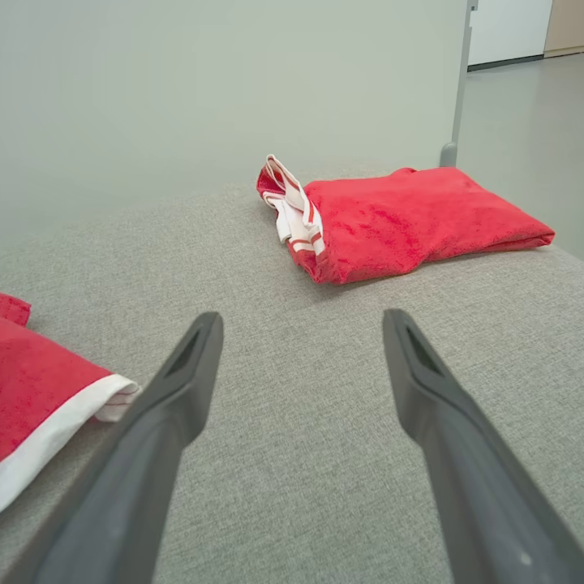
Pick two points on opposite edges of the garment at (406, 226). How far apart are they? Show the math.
Physical size ≈ 22.0 cm
Opposite edges: (278, 218), (552, 236)
Size in the image = √((552 - 278)² + (236 - 218)²) = 275 px
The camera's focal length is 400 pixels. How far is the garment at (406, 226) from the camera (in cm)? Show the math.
Depth = focal length × physical size / size in the image = 400 × 22.0 / 275 = 32.0 cm
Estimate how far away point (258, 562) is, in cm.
16.0
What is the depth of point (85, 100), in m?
0.641
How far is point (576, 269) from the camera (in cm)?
29.5
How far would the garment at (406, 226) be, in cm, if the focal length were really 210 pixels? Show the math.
Depth = focal length × physical size / size in the image = 210 × 22.0 / 275 = 16.8 cm
